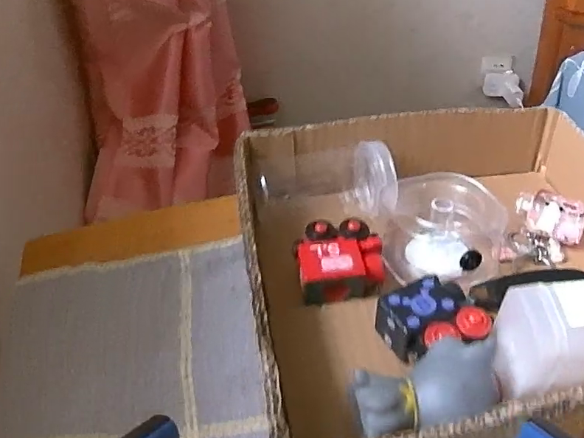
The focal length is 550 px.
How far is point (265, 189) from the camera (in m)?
0.381
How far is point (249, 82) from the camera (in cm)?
110.3
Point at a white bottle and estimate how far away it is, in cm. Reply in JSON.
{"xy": [570, 331], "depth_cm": 23.9}
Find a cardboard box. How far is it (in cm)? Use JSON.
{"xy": [312, 348], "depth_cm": 30.4}
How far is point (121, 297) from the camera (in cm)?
34.7
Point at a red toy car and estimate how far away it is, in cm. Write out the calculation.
Location: (341, 265)
Endpoints: (334, 226), (347, 299)
Size in pixels = sqrt((347 - 334)^2 + (299 - 226)^2) = 74 px
Real size ≈ 4.6 cm
Distance from the camera = focal length * real size / size in pixels = 550 * 4.6 / 74 = 34.2 cm
